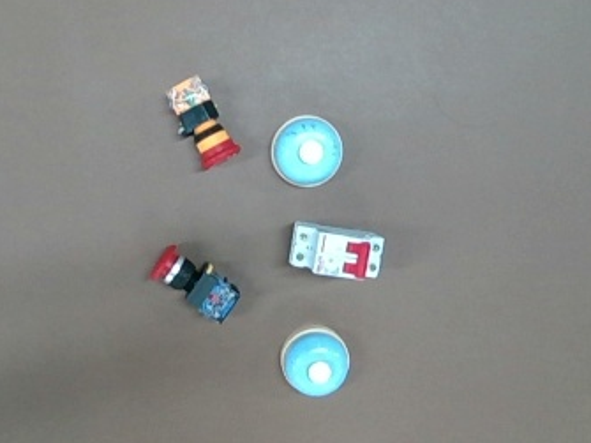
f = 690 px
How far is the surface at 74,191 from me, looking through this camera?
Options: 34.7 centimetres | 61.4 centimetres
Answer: 61.4 centimetres
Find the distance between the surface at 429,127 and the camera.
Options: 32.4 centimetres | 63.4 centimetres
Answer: 63.4 centimetres
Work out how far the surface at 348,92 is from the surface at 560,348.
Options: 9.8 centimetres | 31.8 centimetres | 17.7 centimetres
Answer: 31.8 centimetres
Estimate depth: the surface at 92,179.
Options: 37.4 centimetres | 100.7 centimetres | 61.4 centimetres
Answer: 61.4 centimetres
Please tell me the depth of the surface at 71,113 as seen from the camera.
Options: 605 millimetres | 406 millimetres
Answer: 605 millimetres
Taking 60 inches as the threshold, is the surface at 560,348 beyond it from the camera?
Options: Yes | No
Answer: No
